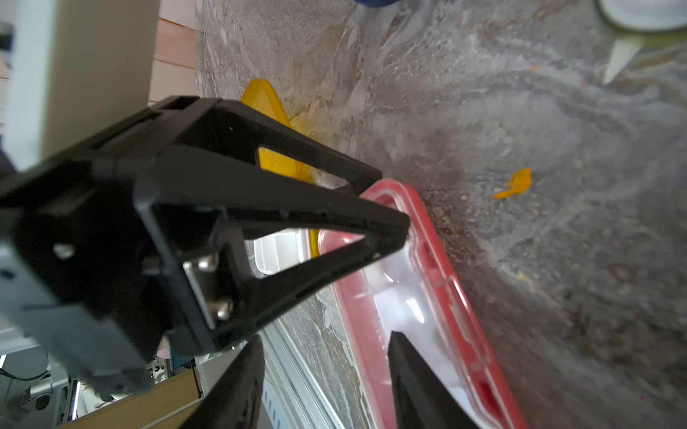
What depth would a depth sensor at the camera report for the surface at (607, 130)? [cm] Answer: 6.7 centimeters
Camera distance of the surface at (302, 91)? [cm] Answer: 18.2 centimeters
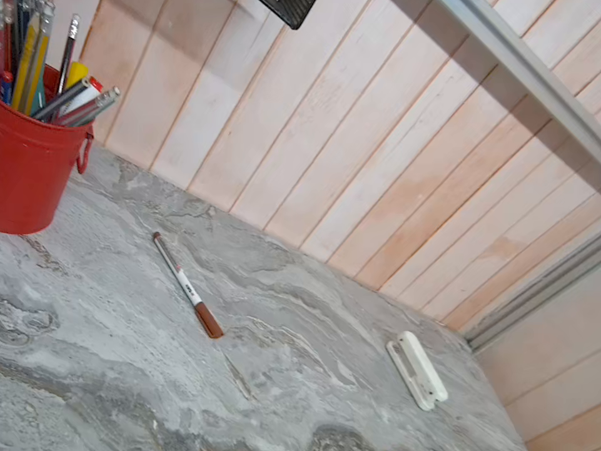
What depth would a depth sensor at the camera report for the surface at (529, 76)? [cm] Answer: 63.0 centimeters
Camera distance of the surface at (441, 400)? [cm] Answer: 58.3 centimeters
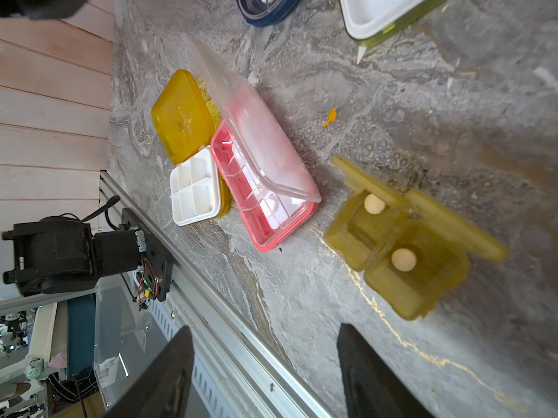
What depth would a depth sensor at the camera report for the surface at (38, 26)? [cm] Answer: 41.3 centimeters
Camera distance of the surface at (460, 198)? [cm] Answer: 11.8 centimeters
